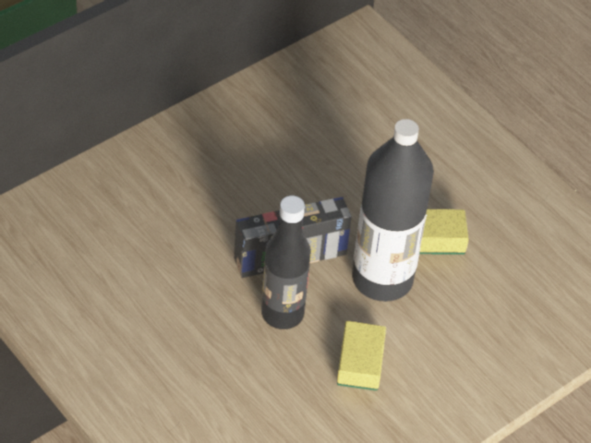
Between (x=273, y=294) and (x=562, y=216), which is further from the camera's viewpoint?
(x=562, y=216)

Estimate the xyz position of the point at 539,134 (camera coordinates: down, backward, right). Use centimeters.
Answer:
(-17.8, -356.6, 49.8)

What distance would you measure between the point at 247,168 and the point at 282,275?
12.45 inches

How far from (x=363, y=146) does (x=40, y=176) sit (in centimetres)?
48.1

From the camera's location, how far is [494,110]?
3.60m

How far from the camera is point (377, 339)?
7.708ft

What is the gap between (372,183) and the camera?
226.6 cm

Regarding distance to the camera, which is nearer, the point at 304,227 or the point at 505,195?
the point at 304,227

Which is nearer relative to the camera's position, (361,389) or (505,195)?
(361,389)

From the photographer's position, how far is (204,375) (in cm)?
233.7

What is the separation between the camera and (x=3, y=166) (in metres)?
2.47

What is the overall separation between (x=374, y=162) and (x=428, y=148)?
0.37 m

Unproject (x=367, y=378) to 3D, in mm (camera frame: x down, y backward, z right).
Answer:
(209, -2316, 96)

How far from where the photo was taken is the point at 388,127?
264.0cm

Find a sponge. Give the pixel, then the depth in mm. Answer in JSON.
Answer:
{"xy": [444, 233], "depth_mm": 2469}

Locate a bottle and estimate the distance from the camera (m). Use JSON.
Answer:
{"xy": [392, 216], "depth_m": 2.288}

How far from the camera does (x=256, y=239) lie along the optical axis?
2.38 metres

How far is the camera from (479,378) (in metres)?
2.36

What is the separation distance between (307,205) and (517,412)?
0.40 m
